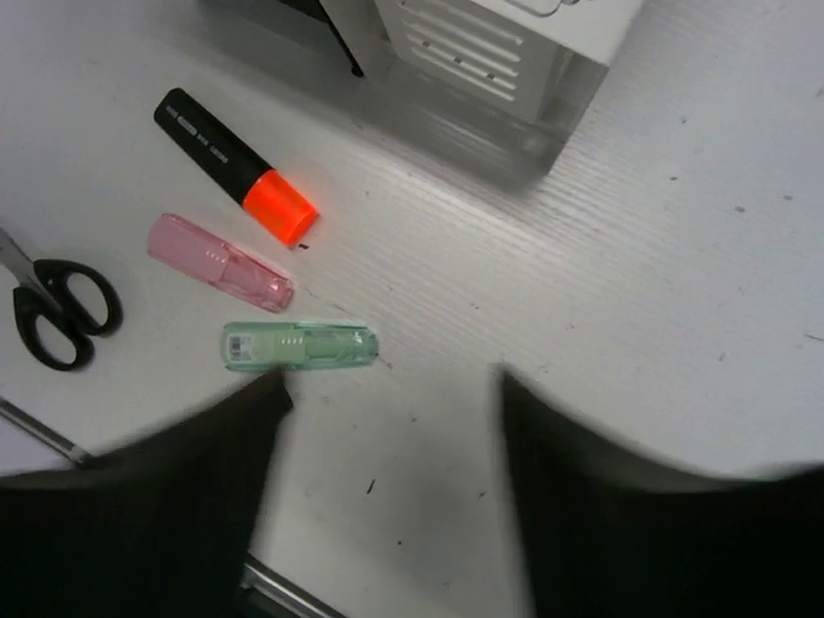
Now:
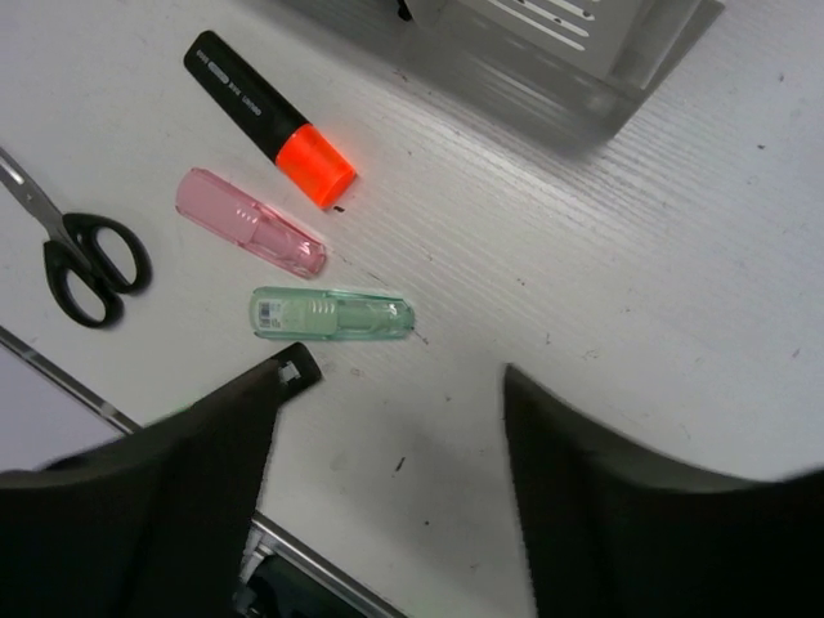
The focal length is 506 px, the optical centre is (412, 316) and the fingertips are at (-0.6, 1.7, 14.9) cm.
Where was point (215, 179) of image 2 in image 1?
[185, 223]
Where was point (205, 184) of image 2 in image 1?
[176, 228]
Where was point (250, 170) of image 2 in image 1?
[218, 214]
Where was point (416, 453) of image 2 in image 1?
[386, 474]
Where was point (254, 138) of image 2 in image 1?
[222, 184]
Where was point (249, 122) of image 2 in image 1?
[216, 170]
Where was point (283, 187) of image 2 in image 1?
[251, 228]
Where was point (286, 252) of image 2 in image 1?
[255, 289]
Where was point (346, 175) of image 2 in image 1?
[309, 215]
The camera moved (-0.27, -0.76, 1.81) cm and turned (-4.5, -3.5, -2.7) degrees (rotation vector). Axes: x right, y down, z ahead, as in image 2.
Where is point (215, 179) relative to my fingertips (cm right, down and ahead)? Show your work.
In image 1: (185, 223)
Lens distortion: small
Without the rotation = (185, 223) rotated by (4.5, 3.5, 2.7) degrees = (223, 174)
Parallax in x = 223 - 215 = 8 px, too small to triangulate
Estimated depth: about 26.2 cm
Right of the camera = (x - centre x) * depth / focal length = (215 - 412) * 26.2 / 506 = -10.2 cm
Down from the camera = (y - centre y) * depth / focal length = (179 - 316) * 26.2 / 506 = -7.1 cm
Offset = (right, down, depth) - fingertips = (-10.2, -7.1, 26.2) - (-0.6, 1.7, 14.9) = (-9.6, -8.8, 11.3) cm
Between the fingers? no
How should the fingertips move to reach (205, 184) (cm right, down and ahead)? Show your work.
In image 1: (176, 228)
Lens distortion: small
Without the rotation = (176, 228) rotated by (4.5, 3.5, 2.7) degrees = (214, 179)
Parallax in x = 214 - 205 = 9 px, too small to triangulate
Estimated depth: about 25.7 cm
Right of the camera = (x - centre x) * depth / focal length = (205 - 412) * 25.7 / 506 = -10.5 cm
Down from the camera = (y - centre y) * depth / focal length = (184 - 316) * 25.7 / 506 = -6.7 cm
Offset = (right, down, depth) - fingertips = (-10.5, -6.7, 25.7) - (-0.6, 1.7, 14.9) = (-9.9, -8.4, 10.8) cm
Between the fingers? no
